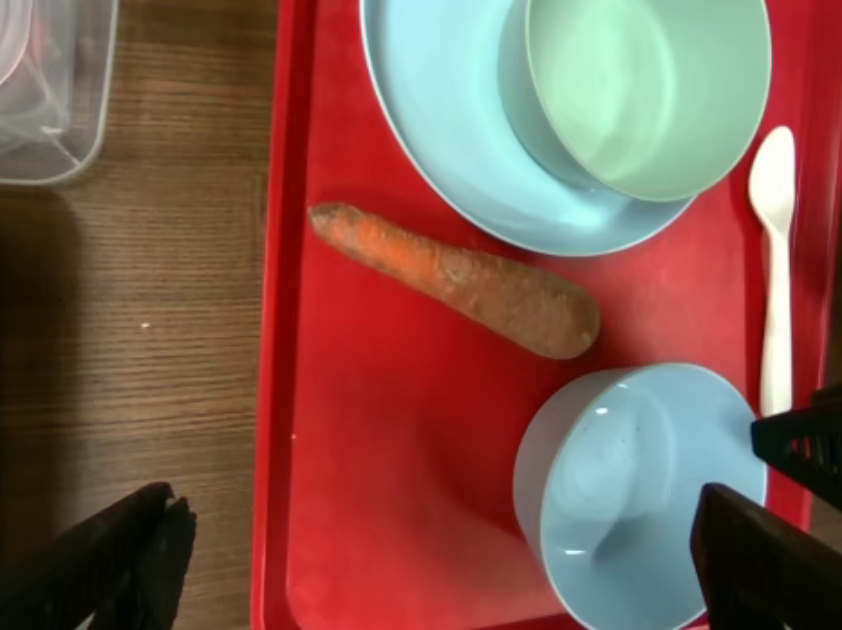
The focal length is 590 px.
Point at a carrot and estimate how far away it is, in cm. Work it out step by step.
Location: (459, 282)
Edges: (322, 203), (595, 339)
Span in pixels = sqrt((595 - 322)^2 + (339 - 203)^2) = 305 px
Real span: about 12.4 cm
Depth = focal length * real span / span in pixels = 590 * 12.4 / 305 = 24.0 cm
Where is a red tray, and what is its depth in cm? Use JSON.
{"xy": [403, 430], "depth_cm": 25.4}
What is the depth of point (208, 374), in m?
0.226
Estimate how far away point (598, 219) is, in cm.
27.2
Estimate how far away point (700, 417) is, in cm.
27.2
